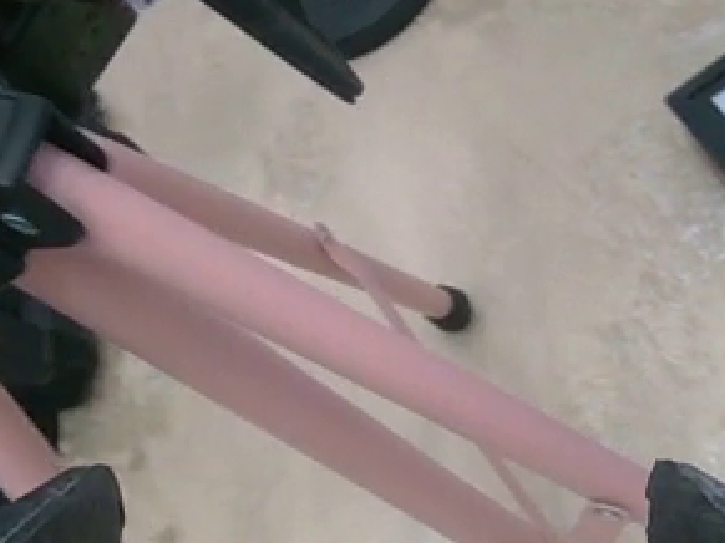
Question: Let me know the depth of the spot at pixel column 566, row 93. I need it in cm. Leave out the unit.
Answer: 53

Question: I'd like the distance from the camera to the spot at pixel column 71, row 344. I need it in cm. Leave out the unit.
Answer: 59

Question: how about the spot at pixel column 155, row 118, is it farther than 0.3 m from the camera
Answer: yes

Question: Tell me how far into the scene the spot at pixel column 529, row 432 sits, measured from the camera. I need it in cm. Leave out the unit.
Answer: 24

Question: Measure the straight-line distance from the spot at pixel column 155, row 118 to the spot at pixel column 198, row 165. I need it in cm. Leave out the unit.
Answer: 7

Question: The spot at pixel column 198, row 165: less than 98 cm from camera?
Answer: yes

